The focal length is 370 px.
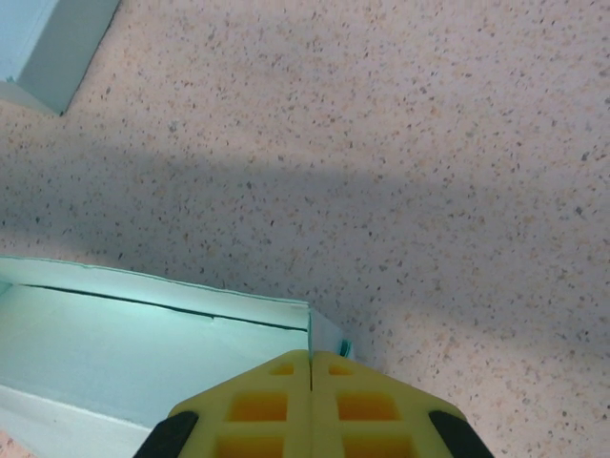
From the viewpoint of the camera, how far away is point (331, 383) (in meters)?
0.073

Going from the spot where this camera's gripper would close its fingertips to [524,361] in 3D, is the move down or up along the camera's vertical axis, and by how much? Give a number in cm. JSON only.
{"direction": "down", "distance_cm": 3.2}

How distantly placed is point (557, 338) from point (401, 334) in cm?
7.9

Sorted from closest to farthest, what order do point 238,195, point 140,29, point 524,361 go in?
point 524,361
point 238,195
point 140,29

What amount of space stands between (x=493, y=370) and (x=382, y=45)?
8.10 inches

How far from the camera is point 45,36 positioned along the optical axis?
24.2 cm

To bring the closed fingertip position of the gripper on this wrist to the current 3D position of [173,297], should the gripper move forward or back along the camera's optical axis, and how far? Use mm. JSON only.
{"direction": "forward", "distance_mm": 32}

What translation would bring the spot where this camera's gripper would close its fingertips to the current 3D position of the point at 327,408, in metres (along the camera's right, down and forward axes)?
(0.002, -0.004, -0.029)

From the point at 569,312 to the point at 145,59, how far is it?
317 mm

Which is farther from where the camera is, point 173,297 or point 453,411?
point 173,297

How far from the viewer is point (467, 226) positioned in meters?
0.210

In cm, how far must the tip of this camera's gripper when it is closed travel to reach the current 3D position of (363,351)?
12.2

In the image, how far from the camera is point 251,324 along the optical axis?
123 millimetres

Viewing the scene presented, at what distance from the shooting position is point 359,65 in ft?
0.792

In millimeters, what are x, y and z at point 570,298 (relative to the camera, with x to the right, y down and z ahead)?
(139, 34, 195)

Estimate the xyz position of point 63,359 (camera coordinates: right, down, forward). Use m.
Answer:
(-0.082, 0.043, 0.125)

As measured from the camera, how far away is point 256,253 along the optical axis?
22.8 cm

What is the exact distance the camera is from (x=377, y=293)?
212 millimetres

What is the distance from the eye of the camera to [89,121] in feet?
0.884

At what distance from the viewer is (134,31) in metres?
0.278

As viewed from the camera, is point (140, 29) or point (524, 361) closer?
point (524, 361)

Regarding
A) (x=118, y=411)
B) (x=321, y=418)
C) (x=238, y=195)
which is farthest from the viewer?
(x=238, y=195)

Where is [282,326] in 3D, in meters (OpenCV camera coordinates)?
(-0.008, 0.031, 0.121)

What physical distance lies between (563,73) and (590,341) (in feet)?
0.499

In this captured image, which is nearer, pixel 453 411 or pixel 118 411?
pixel 453 411

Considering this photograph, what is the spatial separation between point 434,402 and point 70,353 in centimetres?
12.0

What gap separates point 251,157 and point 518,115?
0.163 m
